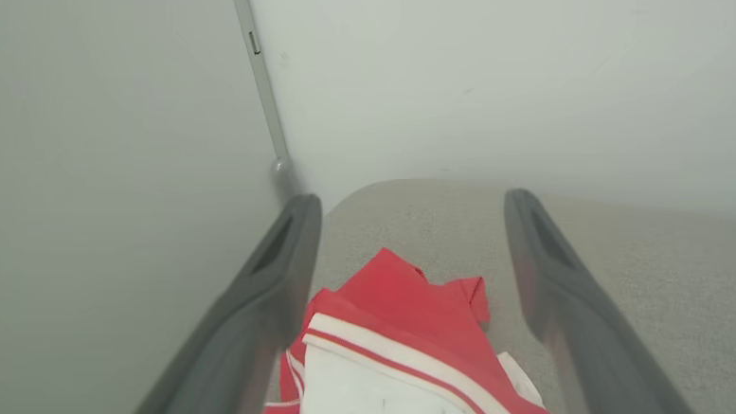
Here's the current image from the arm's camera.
Looking through the camera, point (75,169) is about 0.558 m away.
Taking depth into account, point (477,197) and point (350,143) are 0.348 m apart.
Seen from the camera, point (424,66) lies at a depth of 0.651 m.
From the viewpoint, point (121,403) is farther than point (477,197) by approximately 0.179 m.
The depth at point (350,143) is 0.798 m.
